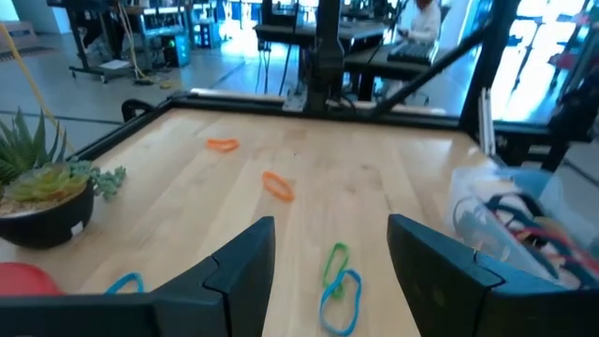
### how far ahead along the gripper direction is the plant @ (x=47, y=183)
About 18.7 centimeters

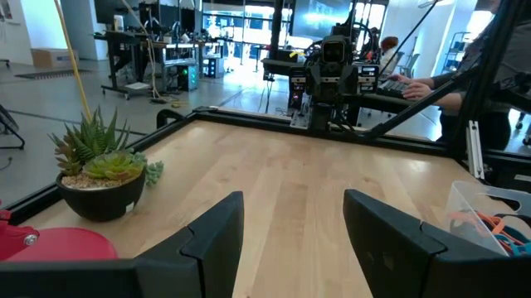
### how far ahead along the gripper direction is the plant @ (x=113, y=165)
About 20.3 centimeters

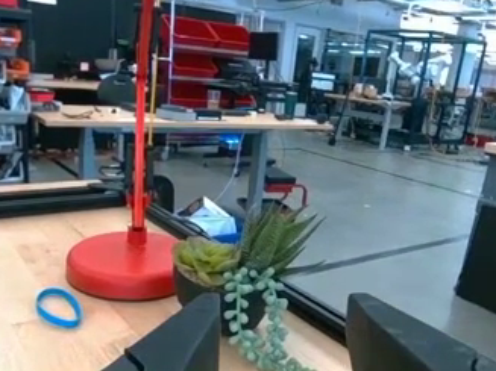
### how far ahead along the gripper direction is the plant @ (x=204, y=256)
About 31.2 centimeters

